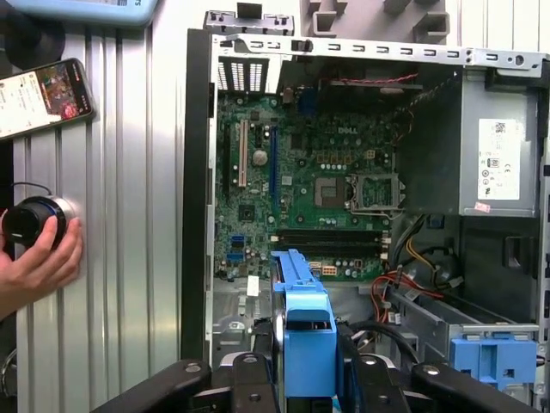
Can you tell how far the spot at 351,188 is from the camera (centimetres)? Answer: 46.0 cm
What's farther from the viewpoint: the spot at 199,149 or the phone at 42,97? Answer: the phone at 42,97
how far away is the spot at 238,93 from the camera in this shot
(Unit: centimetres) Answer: 44.5 cm
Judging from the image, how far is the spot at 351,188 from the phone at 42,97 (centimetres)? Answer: 42.5 cm
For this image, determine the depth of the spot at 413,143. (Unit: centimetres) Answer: 41.9 cm
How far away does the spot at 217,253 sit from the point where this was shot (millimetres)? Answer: 450 mm
